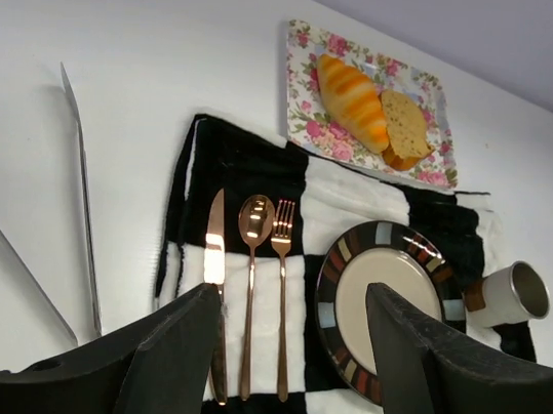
Input: Poking the metal cup so it moves toward the image's vertical centre line: left or right side?
Output: right
Input: If the frame stays fixed, which way must the picture move to put the metal cup in the centre, right or left?
Output: left
Input: If a wipe transition reveals the image starting from the right edge, is the gripper revealed after or before the croissant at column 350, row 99?
Output: after
